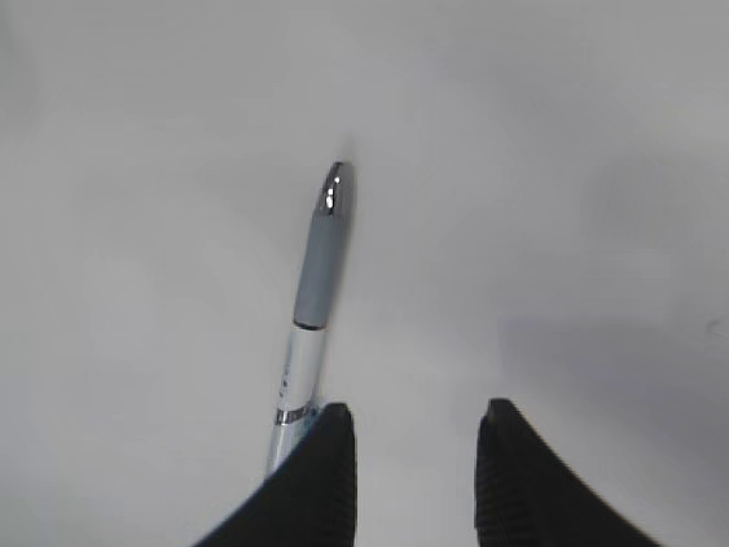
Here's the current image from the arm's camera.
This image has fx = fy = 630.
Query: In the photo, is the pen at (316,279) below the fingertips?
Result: No.
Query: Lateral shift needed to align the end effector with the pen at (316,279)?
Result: Around 29 millimeters left.
